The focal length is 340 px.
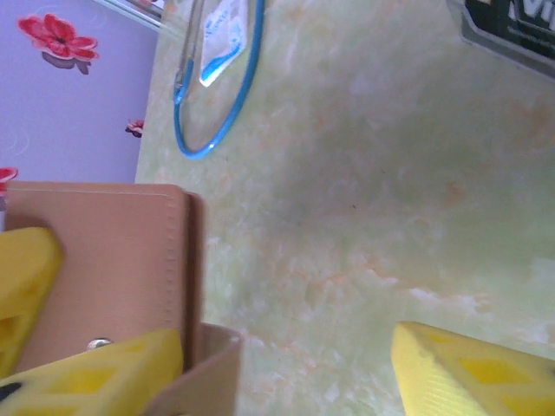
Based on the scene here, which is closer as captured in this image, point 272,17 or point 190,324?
point 190,324

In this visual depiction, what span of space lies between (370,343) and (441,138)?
5.09 inches

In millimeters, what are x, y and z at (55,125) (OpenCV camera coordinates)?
(-389, -144, 579)

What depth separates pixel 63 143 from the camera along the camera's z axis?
1.924 feet

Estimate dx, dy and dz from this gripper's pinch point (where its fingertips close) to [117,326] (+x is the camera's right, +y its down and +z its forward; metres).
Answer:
(-0.051, -0.001, 0.008)

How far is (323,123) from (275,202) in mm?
78

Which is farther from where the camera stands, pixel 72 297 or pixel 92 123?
pixel 92 123

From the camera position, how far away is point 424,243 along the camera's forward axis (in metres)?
0.191

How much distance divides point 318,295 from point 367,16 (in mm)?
208

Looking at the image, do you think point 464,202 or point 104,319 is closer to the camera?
point 104,319

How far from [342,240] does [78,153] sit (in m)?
0.559

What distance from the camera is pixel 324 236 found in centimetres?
24.7

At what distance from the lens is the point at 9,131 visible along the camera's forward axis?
538 millimetres

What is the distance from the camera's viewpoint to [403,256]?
19.9cm

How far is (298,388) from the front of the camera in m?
0.244

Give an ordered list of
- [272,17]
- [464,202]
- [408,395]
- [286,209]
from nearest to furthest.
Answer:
1. [408,395]
2. [464,202]
3. [286,209]
4. [272,17]

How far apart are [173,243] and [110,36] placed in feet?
2.317

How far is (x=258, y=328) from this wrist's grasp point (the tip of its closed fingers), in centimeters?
20.5

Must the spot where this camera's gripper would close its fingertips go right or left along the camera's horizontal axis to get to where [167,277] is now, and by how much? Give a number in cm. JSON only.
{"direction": "left", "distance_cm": 3.3}

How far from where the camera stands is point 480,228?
170mm

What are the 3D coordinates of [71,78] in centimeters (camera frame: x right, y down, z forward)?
(-37.3, -23.3, 59.7)

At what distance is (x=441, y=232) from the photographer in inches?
7.25

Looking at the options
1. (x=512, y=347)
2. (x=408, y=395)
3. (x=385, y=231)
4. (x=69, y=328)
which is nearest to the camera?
(x=408, y=395)

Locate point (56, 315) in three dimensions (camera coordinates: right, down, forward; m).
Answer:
(-0.073, 0.035, 0.109)

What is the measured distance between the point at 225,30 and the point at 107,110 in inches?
13.94

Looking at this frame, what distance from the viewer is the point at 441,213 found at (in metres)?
0.186

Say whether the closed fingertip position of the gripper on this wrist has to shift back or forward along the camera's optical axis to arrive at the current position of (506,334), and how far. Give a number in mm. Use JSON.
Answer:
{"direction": "forward", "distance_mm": 62}
